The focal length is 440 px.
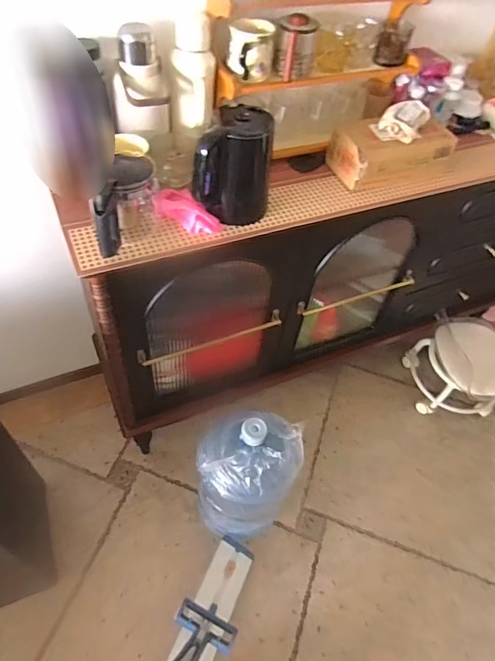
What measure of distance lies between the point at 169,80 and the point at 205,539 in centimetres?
112.5

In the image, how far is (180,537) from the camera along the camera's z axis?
1.21m

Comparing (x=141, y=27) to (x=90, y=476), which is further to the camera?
(x=90, y=476)

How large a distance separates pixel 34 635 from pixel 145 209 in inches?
40.20

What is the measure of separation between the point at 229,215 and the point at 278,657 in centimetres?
102.2

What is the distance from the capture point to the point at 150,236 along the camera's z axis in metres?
0.80

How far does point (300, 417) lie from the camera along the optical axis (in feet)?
4.94

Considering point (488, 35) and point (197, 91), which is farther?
point (488, 35)

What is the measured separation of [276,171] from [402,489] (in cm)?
104.9

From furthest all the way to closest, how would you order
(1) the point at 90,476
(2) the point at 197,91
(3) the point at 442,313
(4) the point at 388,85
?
(3) the point at 442,313
(1) the point at 90,476
(4) the point at 388,85
(2) the point at 197,91

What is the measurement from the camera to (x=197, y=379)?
127.7cm

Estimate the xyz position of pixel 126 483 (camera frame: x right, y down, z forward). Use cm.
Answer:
(-35.3, 44.6, 128.1)

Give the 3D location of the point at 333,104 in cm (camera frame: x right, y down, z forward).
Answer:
(19.1, -50.5, 99.7)

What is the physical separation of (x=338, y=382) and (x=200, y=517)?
2.078 ft

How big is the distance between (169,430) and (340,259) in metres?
0.86

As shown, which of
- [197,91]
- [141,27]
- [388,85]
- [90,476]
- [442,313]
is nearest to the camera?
[141,27]

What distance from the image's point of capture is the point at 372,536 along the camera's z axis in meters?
1.23

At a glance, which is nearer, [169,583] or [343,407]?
[169,583]

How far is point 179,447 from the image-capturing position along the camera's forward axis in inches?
53.12

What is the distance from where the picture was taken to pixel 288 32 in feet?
2.72

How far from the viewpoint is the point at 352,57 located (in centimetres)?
93.8

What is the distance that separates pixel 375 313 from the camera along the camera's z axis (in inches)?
55.87

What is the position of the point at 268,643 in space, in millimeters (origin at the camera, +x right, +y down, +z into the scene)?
(49, 755, 1066)
